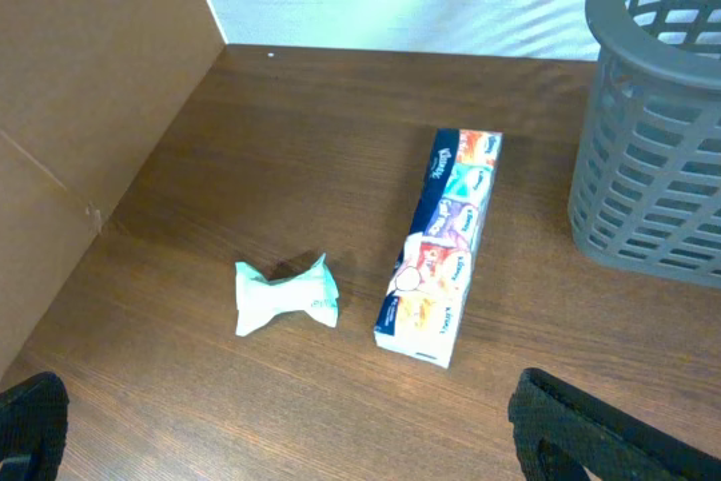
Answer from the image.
Query: Teleop check — nudging the hand 36 cm forward, would it still be short of the colourful long box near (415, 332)?
Result: No
Query: What distance along the pointing axis separates the jaws from the basket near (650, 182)?
Result: That'd be 21.7 cm.
Query: what sideways move puts the gripper in line with the basket?
Result: Just about 24.3 cm to the right.
Query: How far do I shift left or right to line up with the colourful long box?
Result: 10.5 cm to the right or so.
